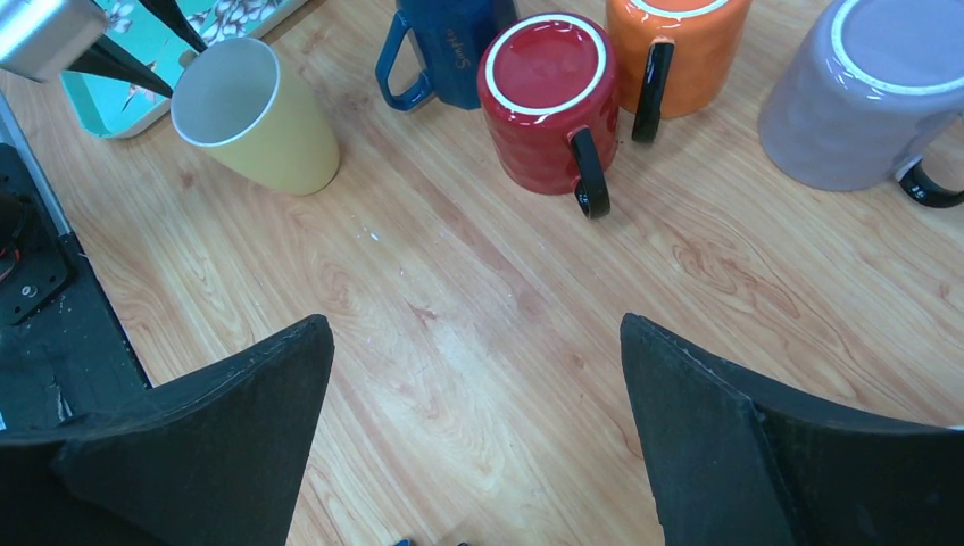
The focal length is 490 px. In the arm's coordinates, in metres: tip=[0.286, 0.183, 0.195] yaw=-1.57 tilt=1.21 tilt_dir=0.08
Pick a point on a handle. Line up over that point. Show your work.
Handle: at (661, 50)
Where the gripper would land: (524, 385)
Offset right in the picture ≈ 0.093 m
Offset up in the picture ≈ 0.177 m
Picture right, in the arm's axes = (cos(yaw), sin(yaw)) = (cos(-1.57), sin(-1.57)) = (0.001, -1.000)
Picture up, in the arm's axes = (-sin(yaw), cos(yaw)) = (1.000, 0.001)
Move = offset right × picture right + offset up × picture up = 0.093 × (0.001, -1.000) + 0.177 × (1.000, 0.001) = (0.177, -0.093) m
New position = tip + move = (0.286, 0.183) + (0.177, -0.093) = (0.463, 0.090) m
Length of the move = √(0.177² + (-0.093)²) = 0.200 m
Lined up before the move (within 0.02 m)? 0.200 ≥ 0.02, so no
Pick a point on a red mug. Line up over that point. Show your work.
Red mug: at (547, 74)
Where the gripper would land: (524, 385)
Offset right in the picture ≈ 0.029 m
Offset up in the picture ≈ 0.165 m
Picture right, in the arm's axes = (cos(yaw), sin(yaw)) = (cos(-1.57), sin(-1.57)) = (0.001, -1.000)
Picture up, in the arm's axes = (-sin(yaw), cos(yaw)) = (1.000, 0.001)
Move = offset right × picture right + offset up × picture up = 0.029 × (0.001, -1.000) + 0.165 × (1.000, 0.001) = (0.165, -0.029) m
New position = tip + move = (0.286, 0.183) + (0.165, -0.029) = (0.451, 0.154) m
Length of the move = √(0.165² + (-0.029)²) = 0.168 m
Lined up before the move (within 0.02 m)? 0.168 ≥ 0.02, so no
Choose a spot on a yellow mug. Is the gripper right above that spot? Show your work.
Yellow mug: at (272, 156)
Where the gripper would land: (524, 385)
Offset right in the picture ≈ -0.157 m
Offset up in the picture ≈ 0.145 m
Picture right, in the arm's axes = (cos(yaw), sin(yaw)) = (cos(-1.57), sin(-1.57)) = (0.001, -1.000)
Picture up, in the arm's axes = (-sin(yaw), cos(yaw)) = (1.000, 0.001)
Move = offset right × picture right + offset up × picture up = -0.157 × (0.001, -1.000) + 0.145 × (1.000, 0.001) = (0.145, 0.157) m
New position = tip + move = (0.286, 0.183) + (0.145, 0.157) = (0.431, 0.340) m
Length of the move = √(0.145² + 0.157²) = 0.214 m
Lined up (within 0.02 m)? 0.214 ≥ 0.02, so no
